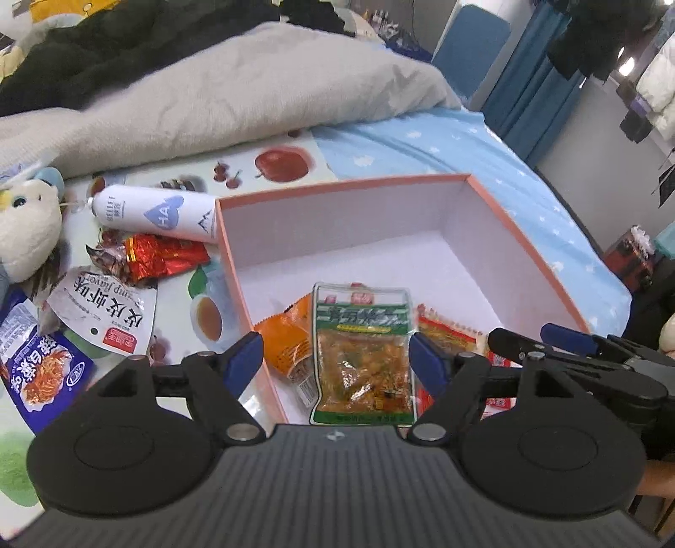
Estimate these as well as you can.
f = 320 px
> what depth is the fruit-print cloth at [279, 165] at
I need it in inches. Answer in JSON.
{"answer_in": 19.1}
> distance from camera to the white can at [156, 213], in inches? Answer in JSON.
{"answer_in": 12.7}
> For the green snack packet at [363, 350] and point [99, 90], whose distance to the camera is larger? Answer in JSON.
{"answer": "point [99, 90]"}
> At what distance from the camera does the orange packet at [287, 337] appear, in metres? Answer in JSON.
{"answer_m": 0.288}
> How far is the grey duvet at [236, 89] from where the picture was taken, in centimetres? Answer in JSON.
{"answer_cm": 46.6}
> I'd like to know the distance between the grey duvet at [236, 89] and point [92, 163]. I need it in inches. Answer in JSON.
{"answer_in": 10.8}
